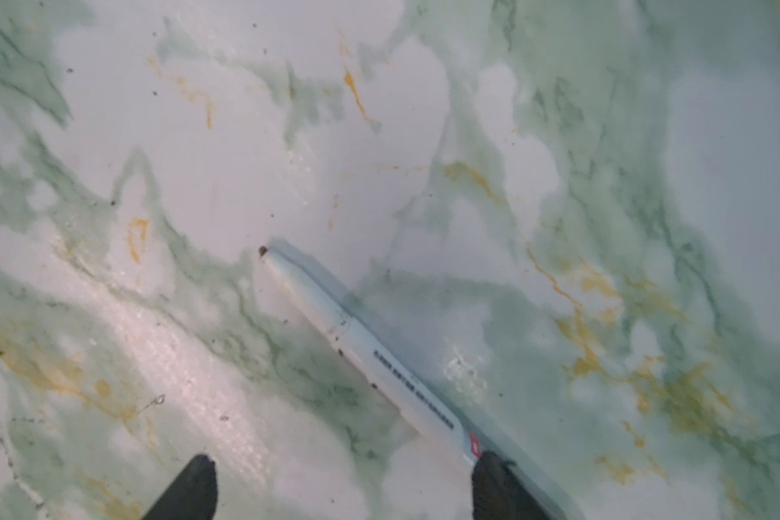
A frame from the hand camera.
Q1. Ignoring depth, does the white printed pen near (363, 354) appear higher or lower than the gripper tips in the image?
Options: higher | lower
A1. higher

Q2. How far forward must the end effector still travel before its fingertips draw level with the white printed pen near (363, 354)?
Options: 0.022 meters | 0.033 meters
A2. 0.033 meters

